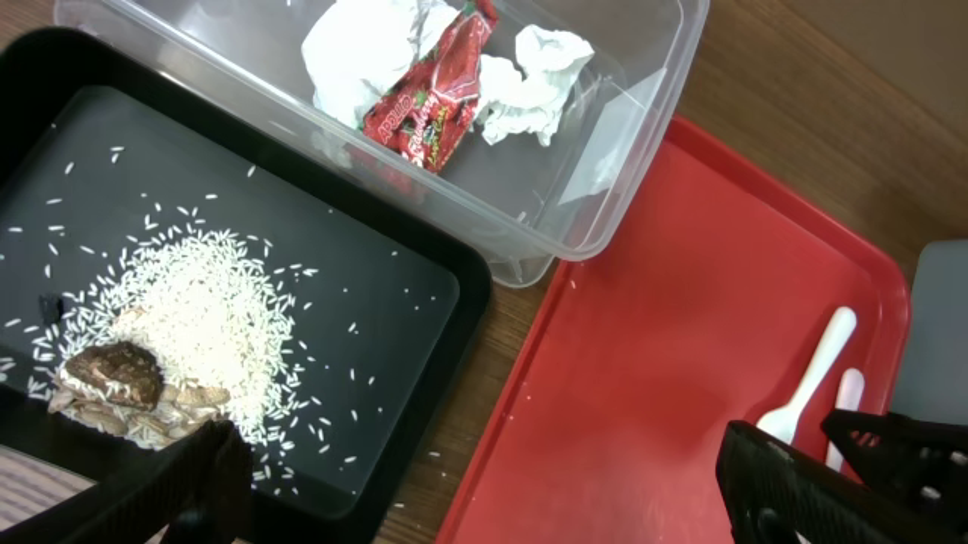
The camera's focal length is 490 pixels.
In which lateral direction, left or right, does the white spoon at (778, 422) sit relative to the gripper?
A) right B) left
A
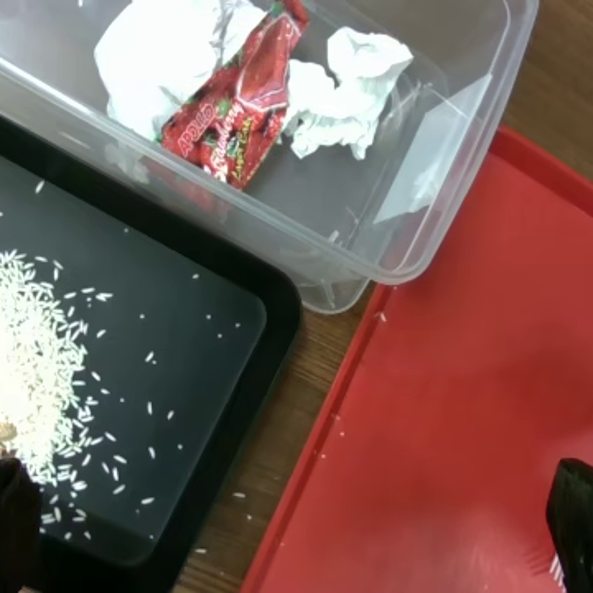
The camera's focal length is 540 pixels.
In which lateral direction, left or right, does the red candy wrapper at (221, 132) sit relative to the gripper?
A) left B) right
A
